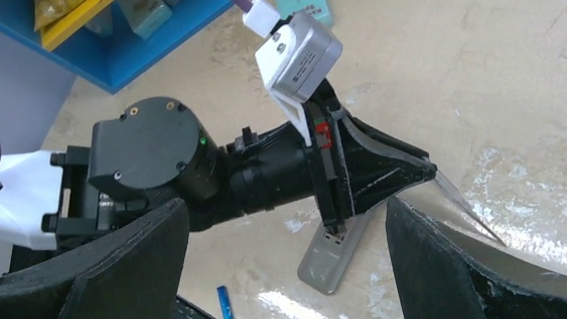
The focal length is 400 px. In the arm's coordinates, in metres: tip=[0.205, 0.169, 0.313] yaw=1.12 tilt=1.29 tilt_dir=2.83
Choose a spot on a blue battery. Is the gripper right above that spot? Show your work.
Blue battery: at (224, 298)
Where the gripper would land: (412, 277)
Error right in the picture ≈ -0.222 m
Error up in the picture ≈ -0.017 m
Picture right, in the arm's axes = (cos(yaw), sin(yaw)) = (cos(1.12), sin(1.12)) = (0.436, 0.900)
Picture up, in the arm's axes = (-sin(yaw), cos(yaw)) = (-0.900, 0.436)
Move = error right × picture right + error up × picture up = -0.222 × (0.436, 0.900) + (-0.017) × (-0.900, 0.436) = (-0.081, -0.207) m
New position = tip + move = (0.205, 0.169) + (-0.081, -0.207) = (0.124, -0.038) m
Length of the move = √((-0.081)² + (-0.207)²) = 0.222 m
Lined up (within 0.02 m)? 0.222 ≥ 0.02, so no
